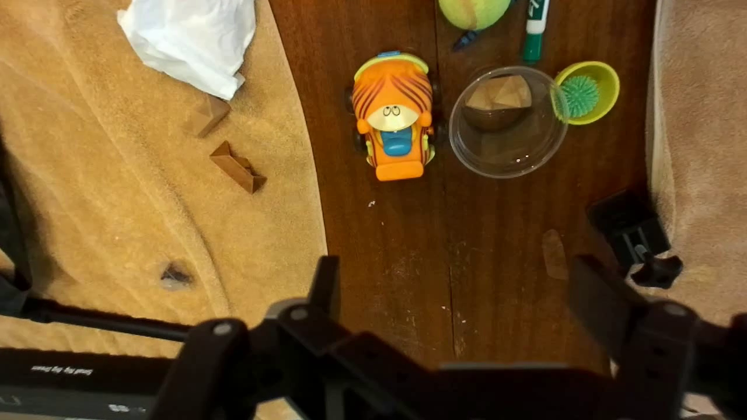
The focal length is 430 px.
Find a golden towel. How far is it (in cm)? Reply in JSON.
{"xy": [251, 233], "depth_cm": 56.6}
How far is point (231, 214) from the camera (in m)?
0.55
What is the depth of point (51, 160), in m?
0.51
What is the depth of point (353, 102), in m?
0.41
